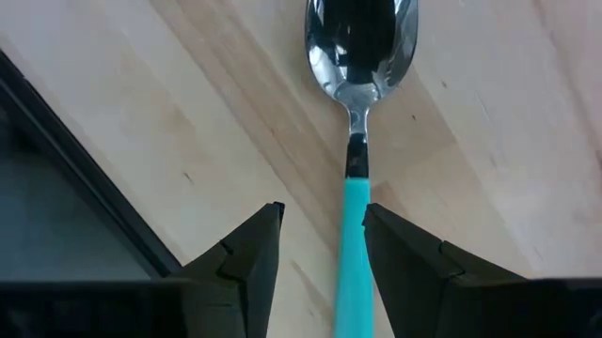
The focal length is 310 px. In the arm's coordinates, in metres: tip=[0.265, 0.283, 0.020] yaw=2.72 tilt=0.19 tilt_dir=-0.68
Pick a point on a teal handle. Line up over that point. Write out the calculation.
Teal handle: pixel (355, 235)
Going straight down, the gripper lands at: (334, 192)
Gap right in the picture: about 0.010 m
Gap up in the picture: about -0.015 m
Picture right, in the arm's axes = (cos(yaw), sin(yaw)) = (cos(2.72), sin(2.72)) = (-0.912, 0.409)
Picture up, in the arm's axes = (-sin(yaw), cos(yaw)) = (-0.409, -0.912)
Move = gap right * picture right + gap up * picture up = 0.010 * (-0.912, 0.409) + (-0.015) * (-0.409, -0.912) = (-0.003, 0.018) m
New position = tip + move = (0.265, 0.283) + (-0.003, 0.018) = (0.262, 0.301) m
Length of the move = sqrt((-0.003)^2 + 0.018^2) = 0.018 m
Lined up already (within 0.02 m)? 0.018 < 0.02, so yes
